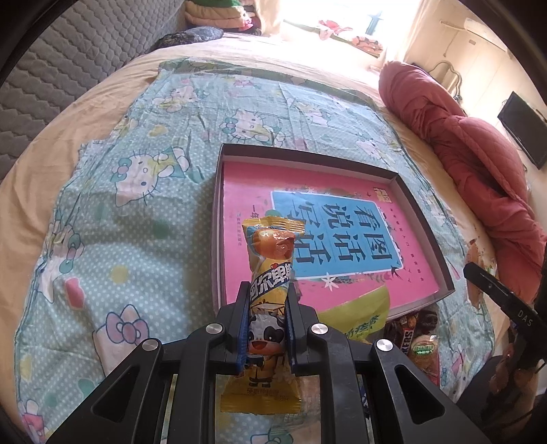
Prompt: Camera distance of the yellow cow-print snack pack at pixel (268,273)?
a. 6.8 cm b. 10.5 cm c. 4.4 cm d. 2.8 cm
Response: b

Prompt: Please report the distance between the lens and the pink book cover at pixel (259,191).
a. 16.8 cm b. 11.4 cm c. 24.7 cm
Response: c

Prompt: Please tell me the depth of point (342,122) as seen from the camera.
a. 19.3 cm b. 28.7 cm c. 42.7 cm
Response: c

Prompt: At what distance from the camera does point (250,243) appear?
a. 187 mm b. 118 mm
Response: b

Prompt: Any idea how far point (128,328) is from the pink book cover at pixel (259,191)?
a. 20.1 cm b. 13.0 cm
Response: a

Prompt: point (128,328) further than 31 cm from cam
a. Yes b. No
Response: b

